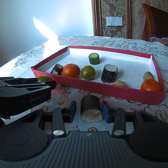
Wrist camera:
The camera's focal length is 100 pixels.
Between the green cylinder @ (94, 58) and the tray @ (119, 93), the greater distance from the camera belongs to the green cylinder.
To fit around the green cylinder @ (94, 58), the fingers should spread thirty-two millimetres.
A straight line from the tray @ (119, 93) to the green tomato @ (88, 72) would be eighty-eight millimetres long.
